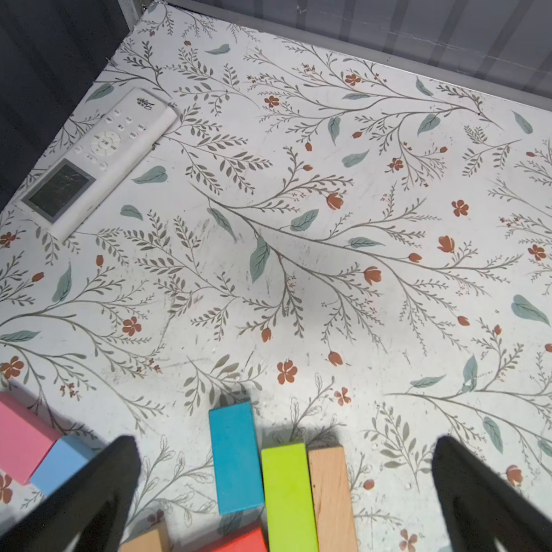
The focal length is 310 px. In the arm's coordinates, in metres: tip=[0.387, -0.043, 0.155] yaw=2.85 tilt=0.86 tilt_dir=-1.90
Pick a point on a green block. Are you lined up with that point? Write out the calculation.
Green block: at (289, 507)
Spot straight below the gripper: (274, 427)
Error right in the image ≈ 0.010 m
Error up in the image ≈ -0.044 m
Image right, in the arm's axes = (cos(yaw), sin(yaw)) = (cos(2.85), sin(2.85)) = (-0.958, 0.287)
Image up, in the arm's axes = (-sin(yaw), cos(yaw)) = (-0.287, -0.958)
Move = error right * image right + error up * image up = 0.010 * (-0.958, 0.287) + (-0.044) * (-0.287, -0.958) = (0.003, 0.045) m
Goal = tip + move = (0.387, -0.043) + (0.003, 0.045) = (0.390, 0.002) m
Distance to move = sqrt(0.003^2 + 0.045^2) = 0.045 m
Lined up (within 0.02 m)? 0.045 >= 0.02, so no
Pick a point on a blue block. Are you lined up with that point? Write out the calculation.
Blue block: at (233, 435)
Spot straight below the gripper: (274, 427)
Error right in the image ≈ -0.028 m
Error up in the image ≈ -0.004 m
Image right, in the arm's axes = (cos(yaw), sin(yaw)) = (cos(2.85), sin(2.85)) = (-0.958, 0.287)
Image up, in the arm's axes = (-sin(yaw), cos(yaw)) = (-0.287, -0.958)
Move = error right * image right + error up * image up = -0.028 * (-0.958, 0.287) + (-0.004) * (-0.287, -0.958) = (0.028, -0.004) m
Goal = tip + move = (0.387, -0.043) + (0.028, -0.004) = (0.415, -0.047) m
Distance to move = sqrt(0.028^2 + (-0.004)^2) = 0.028 m
Lined up (within 0.02 m)? 0.028 >= 0.02, so no
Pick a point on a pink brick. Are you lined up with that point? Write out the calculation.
Pink brick: at (3, 430)
Spot straight below the gripper: (274, 427)
Error right in the image ≈ -0.182 m
Error up in the image ≈ -0.001 m
Image right, in the arm's axes = (cos(yaw), sin(yaw)) = (cos(2.85), sin(2.85)) = (-0.958, 0.287)
Image up, in the arm's axes = (-sin(yaw), cos(yaw)) = (-0.287, -0.958)
Move = error right * image right + error up * image up = -0.182 * (-0.958, 0.287) + (-0.001) * (-0.287, -0.958) = (0.175, -0.051) m
Goal = tip + move = (0.387, -0.043) + (0.175, -0.051) = (0.562, -0.094) m
Distance to move = sqrt(0.175^2 + (-0.051)^2) = 0.182 m
Lined up (within 0.02 m)? 0.182 >= 0.02, so no
